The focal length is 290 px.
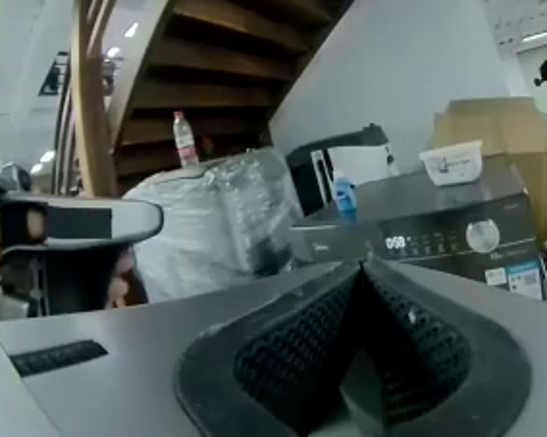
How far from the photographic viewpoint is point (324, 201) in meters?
1.685

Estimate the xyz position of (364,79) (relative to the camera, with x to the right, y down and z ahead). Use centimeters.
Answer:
(61.7, -95.7, 179.9)

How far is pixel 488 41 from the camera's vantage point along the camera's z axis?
159.9 cm

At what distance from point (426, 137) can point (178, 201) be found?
1.563 m

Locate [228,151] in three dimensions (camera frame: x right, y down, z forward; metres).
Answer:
(-0.371, -0.517, 2.333)

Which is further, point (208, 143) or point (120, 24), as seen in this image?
point (208, 143)

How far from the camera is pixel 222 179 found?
1.058m

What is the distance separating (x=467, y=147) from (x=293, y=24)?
164.0cm

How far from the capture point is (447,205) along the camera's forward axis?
1.744 feet

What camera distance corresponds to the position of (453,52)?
143.0 centimetres

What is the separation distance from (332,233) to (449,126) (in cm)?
93.0

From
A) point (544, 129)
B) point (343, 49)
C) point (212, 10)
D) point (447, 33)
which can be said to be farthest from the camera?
point (343, 49)

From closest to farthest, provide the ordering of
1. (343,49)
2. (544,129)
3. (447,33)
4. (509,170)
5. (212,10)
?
1. (509,170)
2. (544,129)
3. (212,10)
4. (447,33)
5. (343,49)

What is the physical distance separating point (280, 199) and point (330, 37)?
55.55 inches

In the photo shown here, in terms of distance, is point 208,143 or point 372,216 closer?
point 372,216

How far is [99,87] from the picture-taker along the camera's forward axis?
1534 mm

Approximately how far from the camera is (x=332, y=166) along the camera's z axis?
5.231 ft

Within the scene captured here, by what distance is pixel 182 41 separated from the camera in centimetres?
137.0

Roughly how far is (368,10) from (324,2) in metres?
0.330

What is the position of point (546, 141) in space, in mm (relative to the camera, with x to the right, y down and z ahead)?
(1104, -240, 831)

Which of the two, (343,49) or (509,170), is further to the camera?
(343,49)

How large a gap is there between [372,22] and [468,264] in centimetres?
184.5

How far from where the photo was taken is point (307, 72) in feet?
6.638
